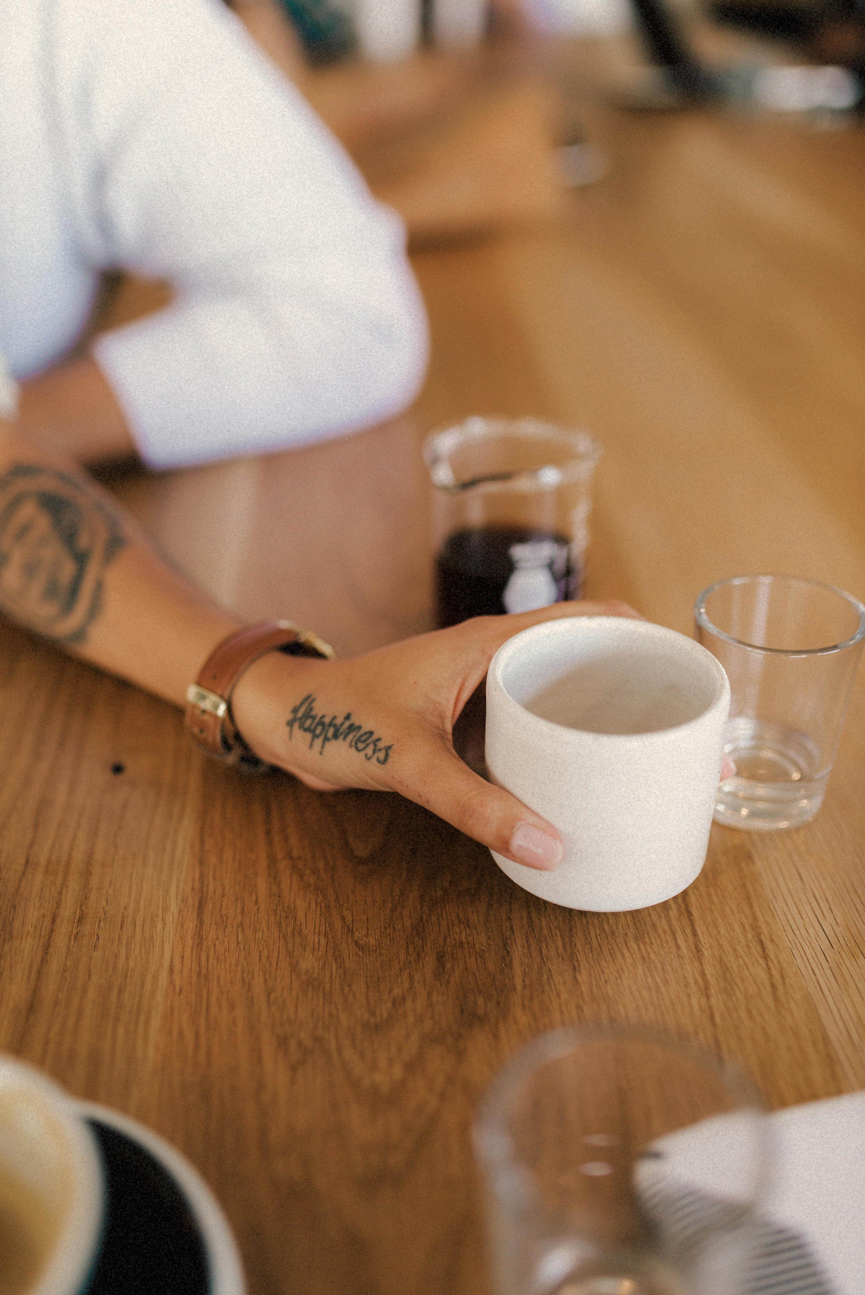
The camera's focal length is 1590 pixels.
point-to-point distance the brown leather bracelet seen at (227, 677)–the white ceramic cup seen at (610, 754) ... 195 mm
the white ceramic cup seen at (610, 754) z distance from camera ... 492 mm
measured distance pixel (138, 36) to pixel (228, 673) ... 417 mm
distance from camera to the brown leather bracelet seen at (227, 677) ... 629 mm
